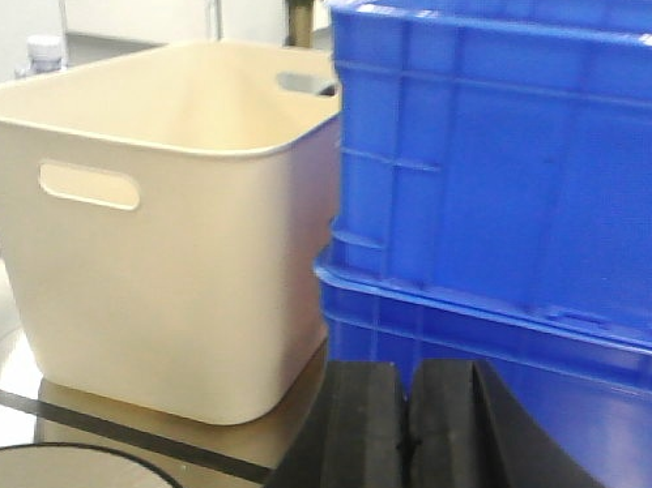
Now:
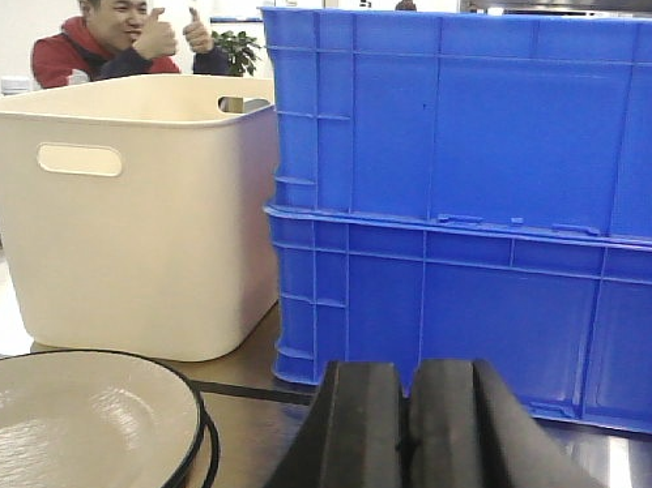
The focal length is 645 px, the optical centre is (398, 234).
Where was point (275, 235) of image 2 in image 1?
[325, 303]
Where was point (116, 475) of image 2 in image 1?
out of view
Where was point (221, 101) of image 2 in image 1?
[280, 76]
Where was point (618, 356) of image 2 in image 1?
out of view
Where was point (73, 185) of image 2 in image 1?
[82, 213]
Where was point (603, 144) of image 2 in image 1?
out of view
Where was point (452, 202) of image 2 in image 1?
[570, 294]
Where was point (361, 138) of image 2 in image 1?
[452, 196]
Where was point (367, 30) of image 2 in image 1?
[479, 50]
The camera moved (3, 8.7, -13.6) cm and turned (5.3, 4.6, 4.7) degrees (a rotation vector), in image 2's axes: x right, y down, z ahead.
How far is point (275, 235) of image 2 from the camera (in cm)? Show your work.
In image 1: (325, 303)
Lens distortion: small
Without the rotation = (325, 303) rotated by (-5.3, -4.6, -4.7) degrees = (279, 373)
Disparity in y = 373 − 235 = 138 px
Pixels from centre = 373 − 234 = 139 px
Depth = (focal length × move down − pixels from centre × move ahead) ÷ disparity = (645 × 8.7 − 139 × (-13.6)) ÷ 138 = (5611.5 − (-1890.4)) ÷ 138 = 7501.9 ÷ 138 = 54.4 cm
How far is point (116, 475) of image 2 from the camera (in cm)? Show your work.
In image 1: out of view, so can't triangulate
Estimated depth ≈ 39.4 cm
